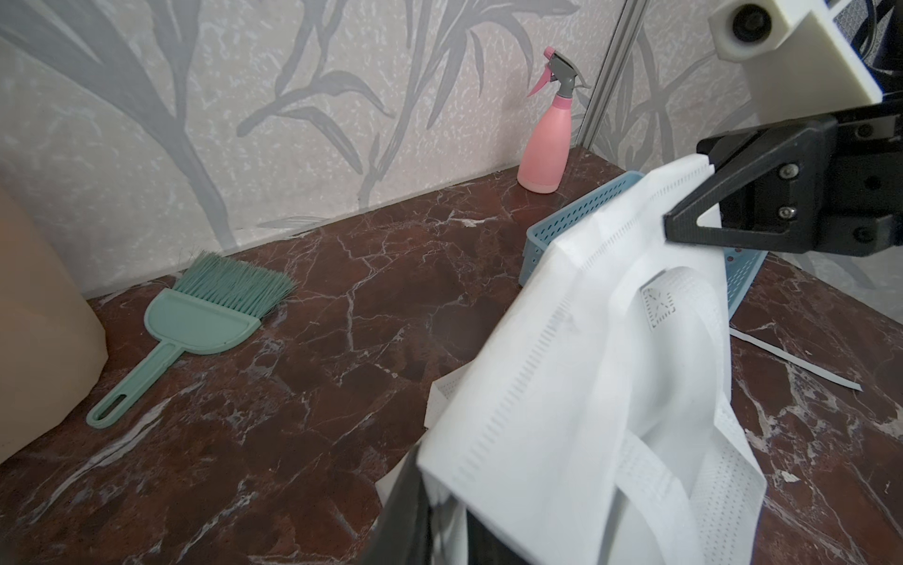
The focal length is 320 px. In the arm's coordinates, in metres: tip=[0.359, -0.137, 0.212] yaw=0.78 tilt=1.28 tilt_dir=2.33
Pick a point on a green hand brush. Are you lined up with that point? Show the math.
Green hand brush: at (202, 316)
Where the gripper would land if lowered vertically: (425, 562)
Gap right in the image ≈ -0.254 m
Gap up in the image ≈ 0.190 m
Image right, in the arm's axes = (cos(yaw), sin(yaw)) = (cos(0.78), sin(0.78)) = (0.711, 0.703)
Image up, in the arm's axes = (-sin(yaw), cos(yaw)) = (-0.703, 0.711)
Move = gap right * image right + gap up * image up = -0.254 * (0.711, 0.703) + 0.190 * (-0.703, 0.711) = (-0.314, -0.043) m
Goal = tip + move = (0.359, -0.137) + (-0.314, -0.043) = (0.045, -0.180) m
Distance to move = sqrt((-0.314)^2 + (-0.043)^2) = 0.317 m
Lined up (within 0.02 m)? 0.317 >= 0.02, so no
